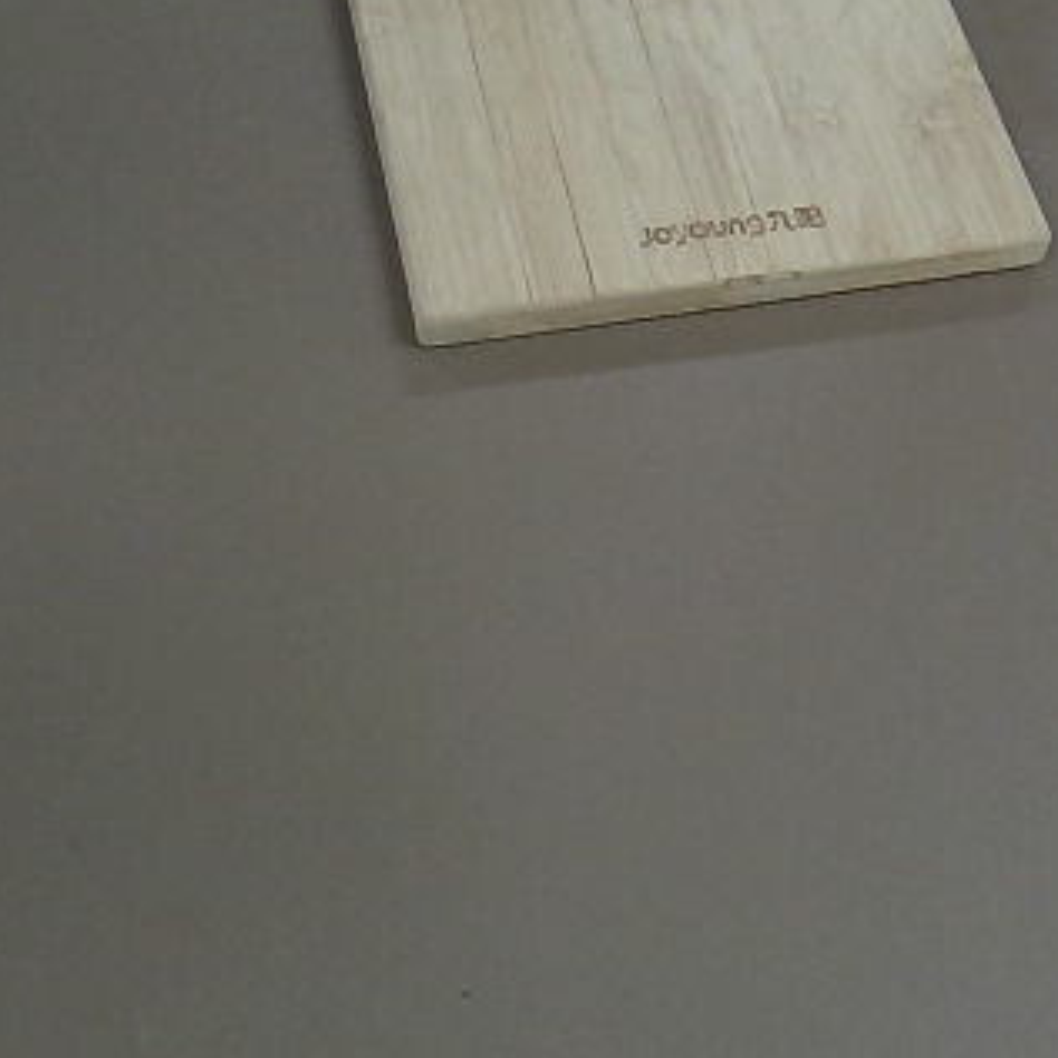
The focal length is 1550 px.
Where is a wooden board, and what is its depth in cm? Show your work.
Location: (617, 138)
Endpoints: (372, 102), (956, 22)
Size in the image = sqrt((956 - 372)^2 + (102 - 22)^2) = 589 px
Real size: about 23.5 cm
Distance from the camera = focal length * real size / size in the image = 1550 * 23.5 / 589 = 61.8 cm
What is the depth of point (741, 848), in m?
0.481
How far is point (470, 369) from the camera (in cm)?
55.4
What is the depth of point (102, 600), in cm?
50.4
